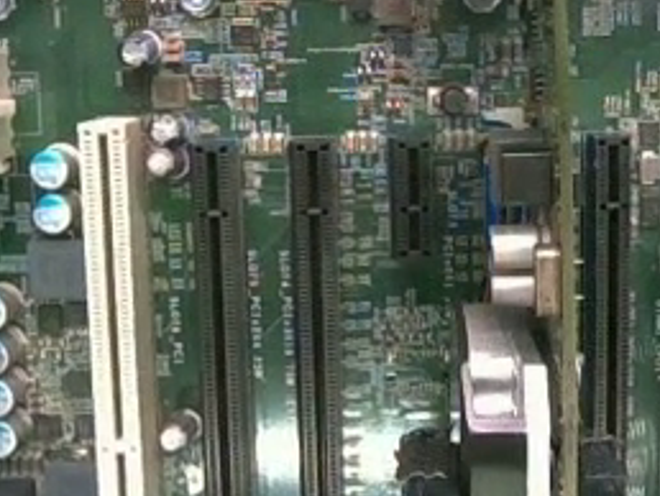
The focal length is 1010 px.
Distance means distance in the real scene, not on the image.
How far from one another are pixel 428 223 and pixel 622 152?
0.141 feet

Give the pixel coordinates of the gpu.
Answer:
(507, 423)

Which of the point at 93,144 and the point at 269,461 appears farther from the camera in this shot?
the point at 269,461

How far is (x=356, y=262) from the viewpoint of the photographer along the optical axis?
21.8cm

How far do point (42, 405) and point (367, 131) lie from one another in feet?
0.300

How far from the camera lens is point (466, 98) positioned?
207 millimetres

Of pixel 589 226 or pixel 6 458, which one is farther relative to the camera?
pixel 6 458

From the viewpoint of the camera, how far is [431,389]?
222 millimetres

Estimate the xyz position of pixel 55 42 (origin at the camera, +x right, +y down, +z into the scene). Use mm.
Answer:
(-57, -43, 214)

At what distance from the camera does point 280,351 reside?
22.3 cm

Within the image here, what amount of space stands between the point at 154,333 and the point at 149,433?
0.068 ft

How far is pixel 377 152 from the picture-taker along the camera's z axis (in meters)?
0.213

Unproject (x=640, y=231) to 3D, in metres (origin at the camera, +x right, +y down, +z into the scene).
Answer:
(0.067, -0.004, 0.212)

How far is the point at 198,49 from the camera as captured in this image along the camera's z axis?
0.212 meters

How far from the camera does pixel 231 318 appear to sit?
0.221m

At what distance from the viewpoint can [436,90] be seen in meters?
0.210

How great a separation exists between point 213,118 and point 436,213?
0.051 meters
